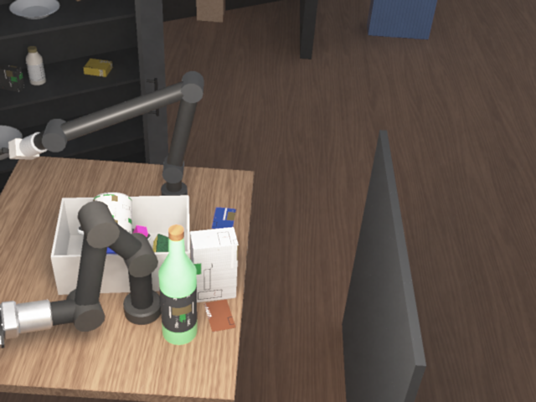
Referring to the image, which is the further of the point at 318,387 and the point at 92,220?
the point at 318,387

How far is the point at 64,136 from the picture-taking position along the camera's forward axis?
5.139ft

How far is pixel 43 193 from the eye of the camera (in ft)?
6.069

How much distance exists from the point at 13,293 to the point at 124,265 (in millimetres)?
268

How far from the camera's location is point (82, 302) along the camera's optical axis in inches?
55.19

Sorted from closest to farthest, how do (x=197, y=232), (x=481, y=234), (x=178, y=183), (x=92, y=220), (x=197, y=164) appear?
(x=92, y=220) → (x=197, y=232) → (x=178, y=183) → (x=481, y=234) → (x=197, y=164)

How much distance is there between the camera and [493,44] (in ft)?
13.514

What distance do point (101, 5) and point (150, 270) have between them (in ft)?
4.427

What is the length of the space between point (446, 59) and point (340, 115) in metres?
0.921

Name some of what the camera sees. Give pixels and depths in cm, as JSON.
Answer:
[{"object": "card", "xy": [224, 218], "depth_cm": 181.4}]

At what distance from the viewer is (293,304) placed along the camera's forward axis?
2462mm

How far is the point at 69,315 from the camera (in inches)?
55.22

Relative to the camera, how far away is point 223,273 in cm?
154.3

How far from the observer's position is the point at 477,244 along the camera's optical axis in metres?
2.759

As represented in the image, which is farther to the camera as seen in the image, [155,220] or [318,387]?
[318,387]

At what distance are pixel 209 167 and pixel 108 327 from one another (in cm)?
159.1

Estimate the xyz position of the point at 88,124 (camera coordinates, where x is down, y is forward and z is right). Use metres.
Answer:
(-0.175, 1.584, -0.410)

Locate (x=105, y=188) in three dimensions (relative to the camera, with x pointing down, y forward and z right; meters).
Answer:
(-0.033, 1.878, -0.439)
